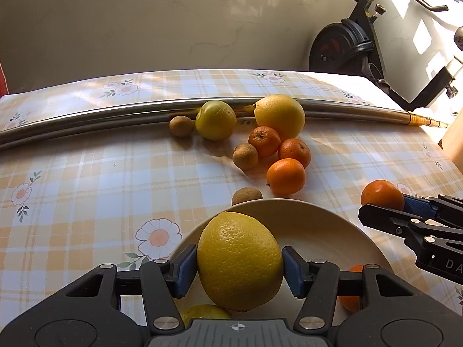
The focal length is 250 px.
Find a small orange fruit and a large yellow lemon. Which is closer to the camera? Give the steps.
Small orange fruit: pixel (351, 303), depth ≈ 15.6 cm
Large yellow lemon: pixel (240, 261), depth ≈ 11.6 cm
Compare the depths: 11.6 < 15.6
Closer: large yellow lemon
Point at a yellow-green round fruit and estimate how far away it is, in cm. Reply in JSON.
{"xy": [215, 120], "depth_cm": 26.0}
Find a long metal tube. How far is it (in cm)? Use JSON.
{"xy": [78, 125], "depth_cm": 24.9}
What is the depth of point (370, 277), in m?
0.081
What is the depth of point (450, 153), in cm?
40.5
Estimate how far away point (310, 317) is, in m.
0.062
